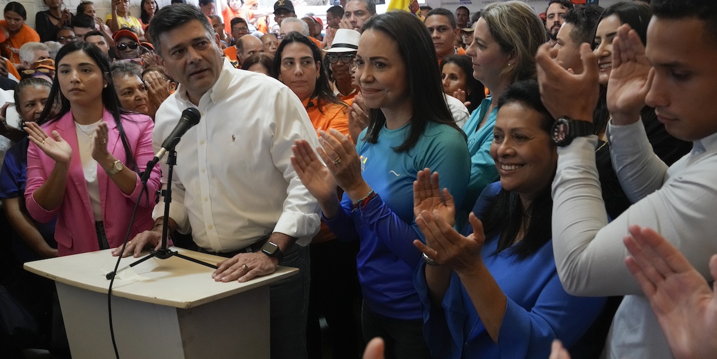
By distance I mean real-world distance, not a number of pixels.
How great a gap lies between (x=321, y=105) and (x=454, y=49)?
149 cm

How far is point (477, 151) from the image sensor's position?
197 centimetres

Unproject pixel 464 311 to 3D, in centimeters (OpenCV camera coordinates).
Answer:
(27, 33, 144)

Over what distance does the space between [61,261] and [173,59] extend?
0.82 metres

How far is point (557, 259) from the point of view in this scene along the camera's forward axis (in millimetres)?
1075

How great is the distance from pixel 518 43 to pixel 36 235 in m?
2.41

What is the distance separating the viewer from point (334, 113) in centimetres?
303

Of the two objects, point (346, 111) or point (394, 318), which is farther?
point (346, 111)

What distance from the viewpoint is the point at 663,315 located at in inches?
32.9

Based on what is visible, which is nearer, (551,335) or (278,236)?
(551,335)

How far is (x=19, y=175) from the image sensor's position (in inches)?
108

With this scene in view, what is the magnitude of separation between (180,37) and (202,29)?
88mm

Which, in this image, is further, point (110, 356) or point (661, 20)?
point (110, 356)

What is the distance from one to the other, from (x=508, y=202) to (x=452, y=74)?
184 centimetres

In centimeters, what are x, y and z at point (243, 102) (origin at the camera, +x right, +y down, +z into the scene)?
(-41, -28, 203)

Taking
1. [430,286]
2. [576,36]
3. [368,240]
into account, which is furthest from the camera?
[576,36]

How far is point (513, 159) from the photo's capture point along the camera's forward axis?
143 centimetres

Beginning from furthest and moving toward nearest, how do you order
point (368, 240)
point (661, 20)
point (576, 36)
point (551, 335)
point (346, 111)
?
point (346, 111), point (576, 36), point (368, 240), point (551, 335), point (661, 20)

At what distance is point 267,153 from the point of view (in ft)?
6.54

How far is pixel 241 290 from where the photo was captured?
161cm

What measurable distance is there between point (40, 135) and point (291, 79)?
1303 mm

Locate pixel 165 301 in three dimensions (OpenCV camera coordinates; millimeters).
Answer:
(-516, 325, 1515)

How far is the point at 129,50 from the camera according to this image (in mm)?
5585
